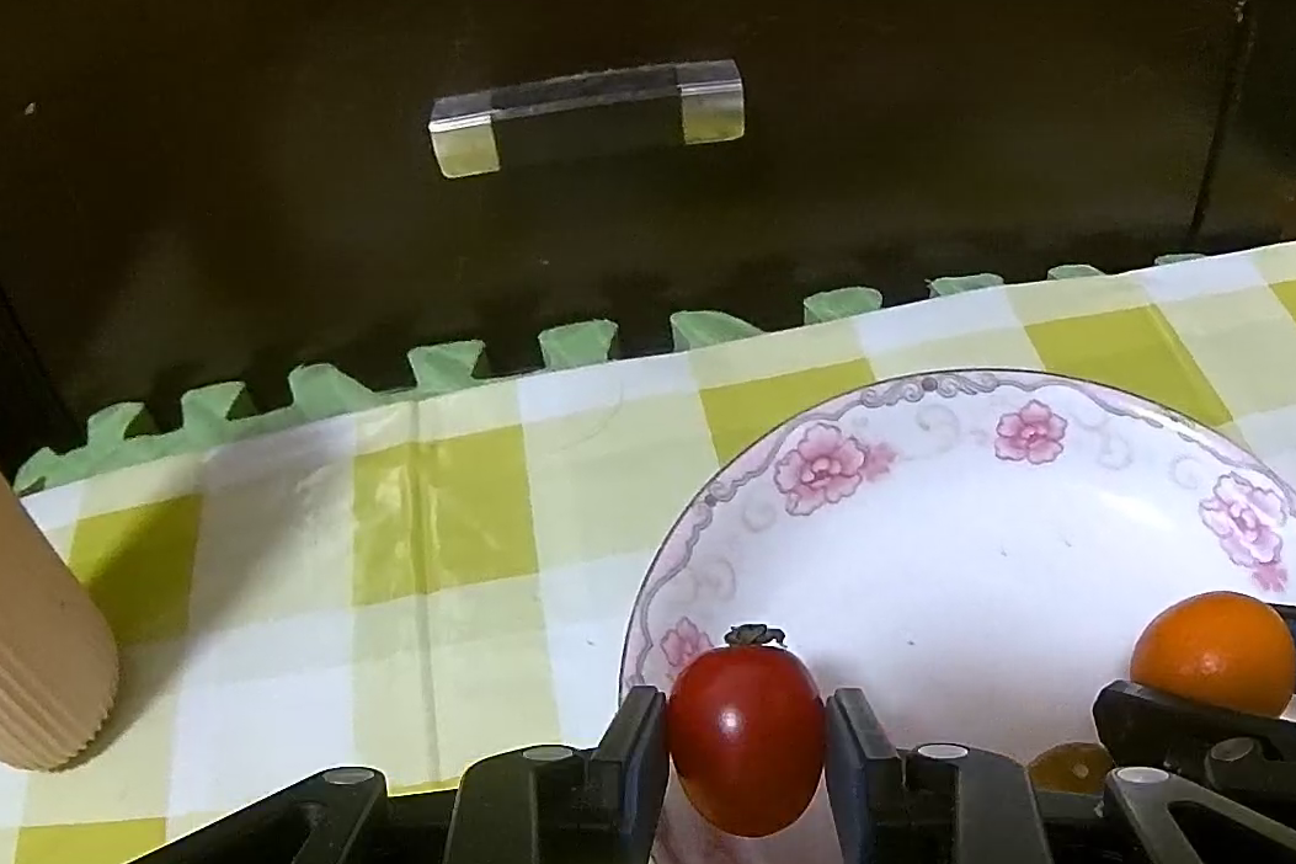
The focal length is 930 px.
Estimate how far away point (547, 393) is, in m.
0.289
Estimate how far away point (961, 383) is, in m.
0.244
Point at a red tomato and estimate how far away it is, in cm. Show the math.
Pixel: (747, 721)
Edge pixels: (707, 652), (792, 821)
Span in pixels = sqrt((792 - 707)^2 + (821 - 652)^2) = 189 px
Real span ≈ 3.2 cm
Distance = focal length * real span / span in pixels = 930 * 3.2 / 189 = 15.7 cm
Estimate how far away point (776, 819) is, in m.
0.151
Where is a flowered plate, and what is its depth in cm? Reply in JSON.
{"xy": [959, 543], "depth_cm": 24.0}
